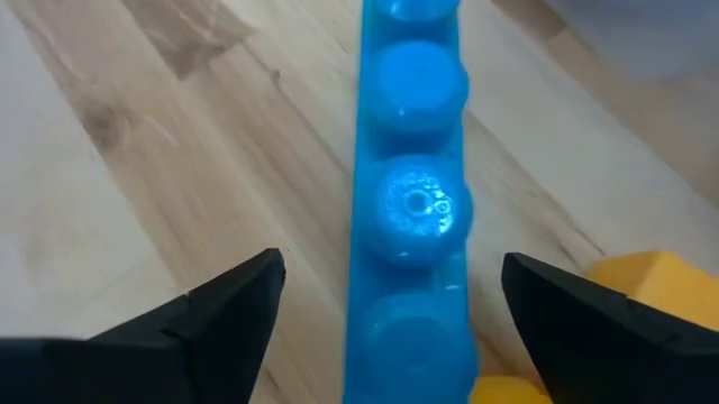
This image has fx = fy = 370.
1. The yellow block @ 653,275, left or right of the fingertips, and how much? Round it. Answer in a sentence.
The off-center distance of the yellow block @ 653,275 from the gripper centerline is 7 cm to the right.
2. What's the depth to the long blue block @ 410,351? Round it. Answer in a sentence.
By my estimate, the long blue block @ 410,351 is 8 cm from the camera.
